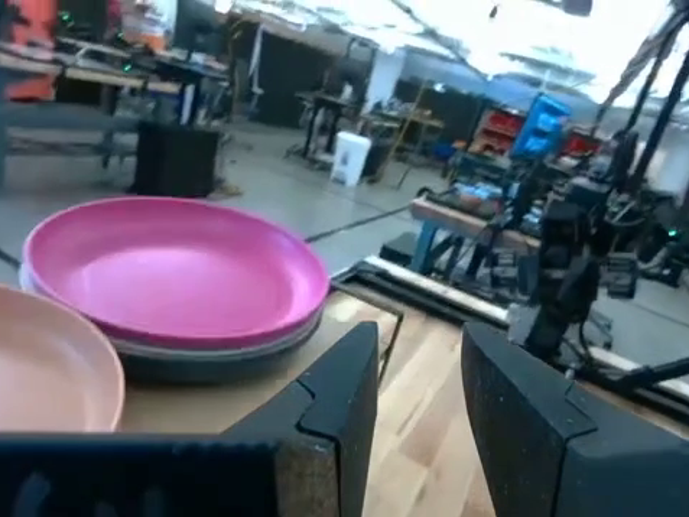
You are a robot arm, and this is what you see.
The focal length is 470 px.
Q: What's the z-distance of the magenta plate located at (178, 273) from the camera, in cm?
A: About 35.4 centimetres
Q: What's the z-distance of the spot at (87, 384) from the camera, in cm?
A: About 24.0 centimetres
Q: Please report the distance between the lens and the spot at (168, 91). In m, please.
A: About 3.948 metres
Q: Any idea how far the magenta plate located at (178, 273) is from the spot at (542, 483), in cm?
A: About 32.7 centimetres
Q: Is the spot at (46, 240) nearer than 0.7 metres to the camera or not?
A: Yes
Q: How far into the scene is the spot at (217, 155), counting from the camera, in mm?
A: About 4161 millimetres
